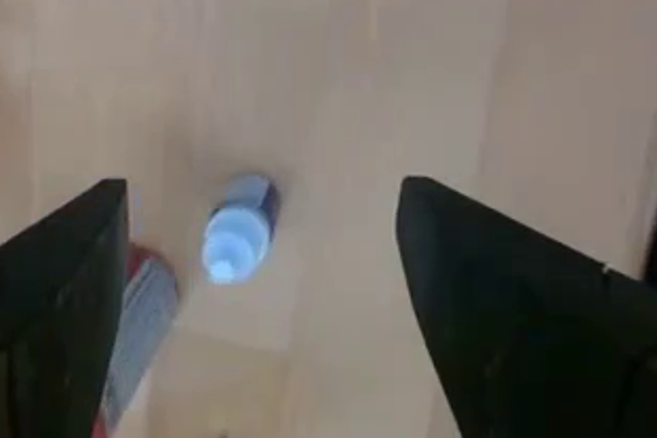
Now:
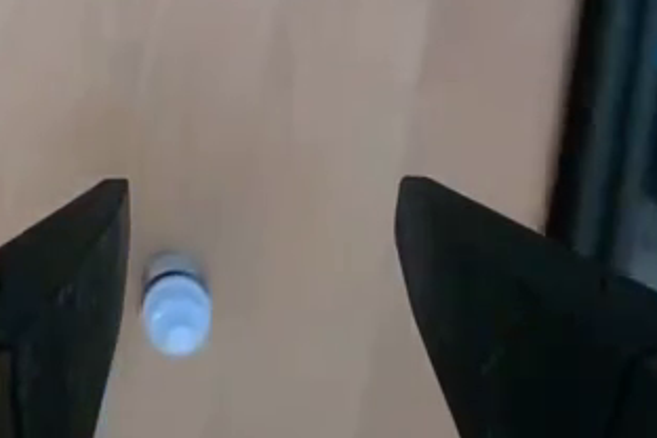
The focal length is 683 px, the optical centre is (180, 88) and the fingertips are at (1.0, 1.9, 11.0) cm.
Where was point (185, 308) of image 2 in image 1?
[231, 242]
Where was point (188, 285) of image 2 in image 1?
[244, 216]
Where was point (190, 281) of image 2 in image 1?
[249, 211]
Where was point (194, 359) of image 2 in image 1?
[251, 284]
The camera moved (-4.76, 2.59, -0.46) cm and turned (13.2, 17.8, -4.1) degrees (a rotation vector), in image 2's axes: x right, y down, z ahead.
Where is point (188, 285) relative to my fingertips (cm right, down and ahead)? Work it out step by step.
Same point in image 1: (244, 216)
Lens distortion: small
With the camera's turn undone = (244, 216) rotated by (-13.2, -17.8, 4.1) degrees = (9, 392)
Parallax in x = 9 − 188 = -179 px
Pixels from centre = 9 − 180 = -171 px
Depth = (focal length × move right − pixels from centre × move ahead) / parallax = (683 × (-4.76) − (-171) × (-0.46)) / (-179) = (-3251.08 − 78.66) / (-179) = -3329.74 / (-179) = 18.6 cm
Right of the camera = (x − centre x) × depth / focal length = (188 − 180) × 18.6 / 683 = 0.2 cm
Down from the camera = (y − centre y) × depth / focal length = (285 − 88) × 18.6 / 683 = 5.4 cm
Offset = (right, down, depth) − fingertips = (0.2, 5.4, 18.6) − (1.0, 1.9, 11.0) = (-0.8, 3.5, 7.6) cm
Between the fingers? no
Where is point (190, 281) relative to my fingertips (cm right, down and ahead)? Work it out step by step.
Same point in image 1: (249, 211)
Lens distortion: small
With the camera's turn undone = (249, 211) rotated by (-13.2, -17.8, 4.1) degrees = (15, 386)
Parallax in x = 15 − 190 = -175 px
Pixels from centre = 15 − 180 = -165 px
Depth = (focal length × move right − pixels from centre × move ahead) / parallax = (683 × (-4.76) − (-165) × (-0.46)) / (-175) = (-3251.08 − 75.9) / (-175) = -3326.98 / (-175) = 19.0 cm
Right of the camera = (x − centre x) × depth / focal length = (190 − 180) × 19.0 / 683 = 0.3 cm
Down from the camera = (y − centre y) × depth / focal length = (281 − 88) × 19.0 / 683 = 5.4 cm
Offset = (right, down, depth) − fingertips = (0.3, 5.4, 19.0) − (1.0, 1.9, 11.0) = (-0.7, 3.5, 8.0) cm
Between the fingers? no
